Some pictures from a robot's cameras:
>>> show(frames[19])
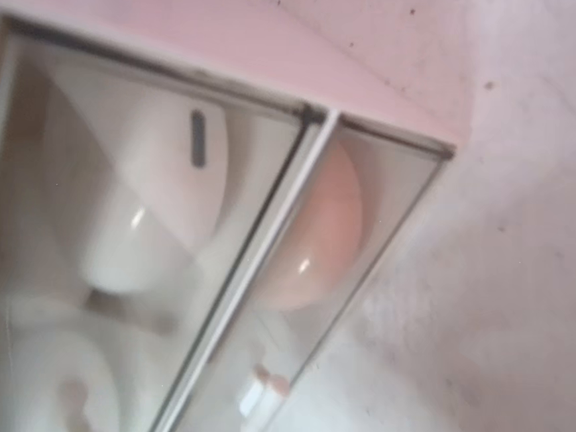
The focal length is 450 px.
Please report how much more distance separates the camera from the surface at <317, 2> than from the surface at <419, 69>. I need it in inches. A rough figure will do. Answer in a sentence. The surface at <317, 2> sits deeper in the scene than the surface at <419, 69>, by 1 inch.
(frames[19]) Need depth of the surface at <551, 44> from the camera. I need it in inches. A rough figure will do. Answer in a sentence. The distance between the camera and the surface at <551, 44> comes out to 4 inches.
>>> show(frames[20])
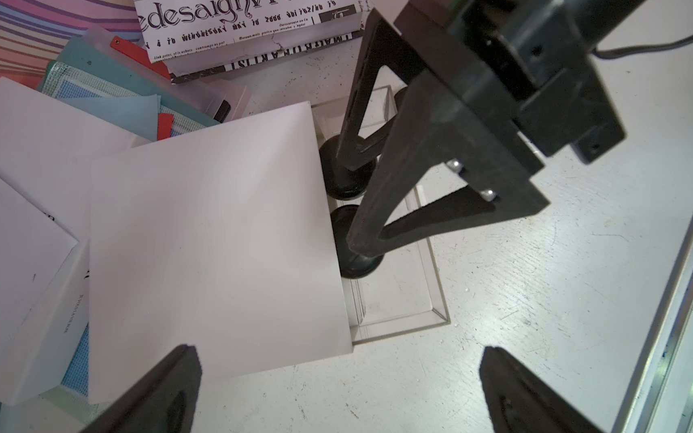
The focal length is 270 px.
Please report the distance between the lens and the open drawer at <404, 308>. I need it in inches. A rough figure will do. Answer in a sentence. The camera sees the open drawer at <404, 308> at a depth of 12 inches.
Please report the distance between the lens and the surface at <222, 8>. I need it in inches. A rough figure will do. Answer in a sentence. Relative to the camera, the surface at <222, 8> sits at a depth of 12 inches.
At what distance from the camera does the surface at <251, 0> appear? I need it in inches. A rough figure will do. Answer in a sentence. The z-distance from the camera to the surface at <251, 0> is 12 inches.
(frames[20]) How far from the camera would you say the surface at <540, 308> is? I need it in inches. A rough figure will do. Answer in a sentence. The surface at <540, 308> sits 11 inches from the camera.
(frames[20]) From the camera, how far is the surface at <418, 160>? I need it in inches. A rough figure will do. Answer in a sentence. The surface at <418, 160> has a depth from the camera of 4 inches.
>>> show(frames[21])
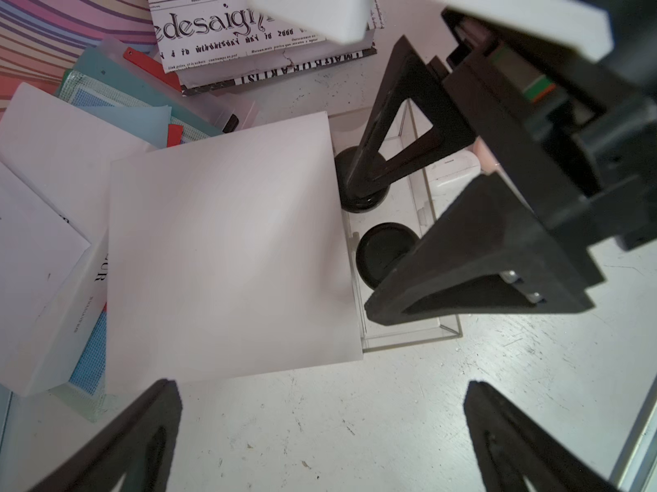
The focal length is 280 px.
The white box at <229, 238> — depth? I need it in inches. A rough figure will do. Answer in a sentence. The camera depth at the white box at <229, 238> is 7 inches.
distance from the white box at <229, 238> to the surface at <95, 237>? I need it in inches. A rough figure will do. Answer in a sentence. Going straight from the white box at <229, 238> to the surface at <95, 237> covers 8 inches.
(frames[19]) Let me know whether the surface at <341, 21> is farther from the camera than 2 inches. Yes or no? Yes.
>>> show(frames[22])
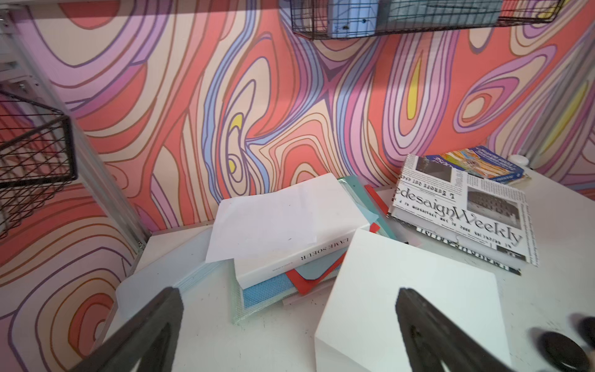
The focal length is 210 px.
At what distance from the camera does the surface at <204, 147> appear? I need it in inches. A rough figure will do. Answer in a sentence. The range from the camera to the surface at <204, 147> is 19 inches.
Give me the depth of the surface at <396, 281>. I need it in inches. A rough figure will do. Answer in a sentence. The distance between the camera and the surface at <396, 281> comes out to 10 inches.
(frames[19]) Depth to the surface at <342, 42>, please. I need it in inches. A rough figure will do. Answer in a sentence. The z-distance from the camera to the surface at <342, 42> is 5 inches.
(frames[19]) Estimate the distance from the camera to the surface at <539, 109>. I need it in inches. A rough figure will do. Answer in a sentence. In camera coordinates, the surface at <539, 109> has a depth of 4 inches.
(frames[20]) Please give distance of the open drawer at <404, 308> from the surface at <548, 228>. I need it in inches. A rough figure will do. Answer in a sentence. The estimated distance from the surface at <548, 228> to the open drawer at <404, 308> is 7 inches.
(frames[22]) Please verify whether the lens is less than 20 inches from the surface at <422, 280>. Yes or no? Yes.
